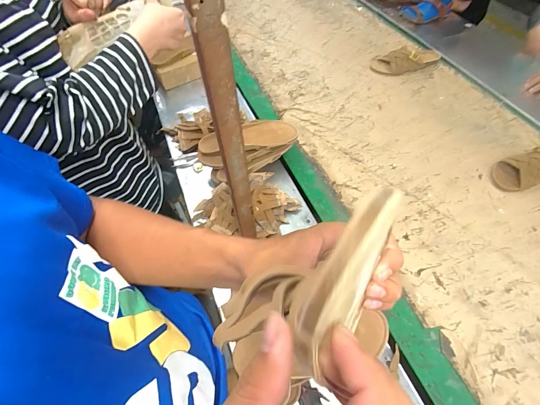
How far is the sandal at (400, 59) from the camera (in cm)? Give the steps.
Edges: (370, 69), (435, 51)
Actual size ≈ 25.4 cm
Size in the image = √((435 − 370)² + (69 − 51)²) = 67 px
Focal length ≈ 290 px
Depth = focal length × actual size ÷ size in the image = 290 × 25.4 ÷ 67 = 109.9 cm
